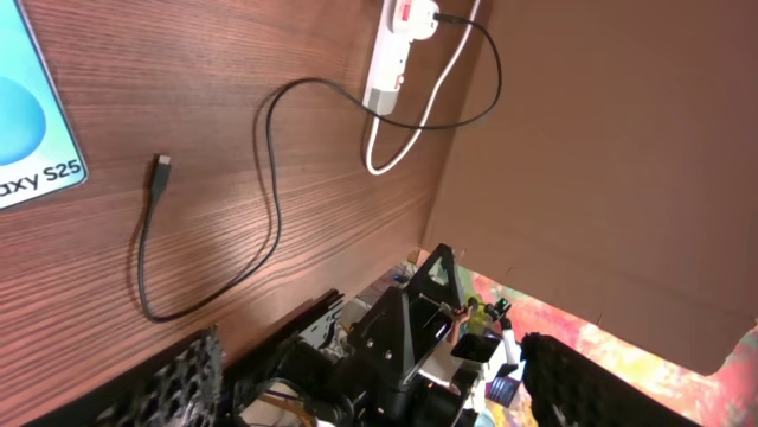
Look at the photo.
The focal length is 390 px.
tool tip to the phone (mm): 250
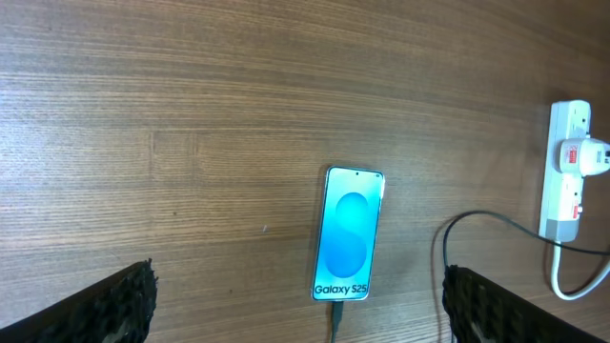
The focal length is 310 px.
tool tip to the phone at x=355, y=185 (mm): 247
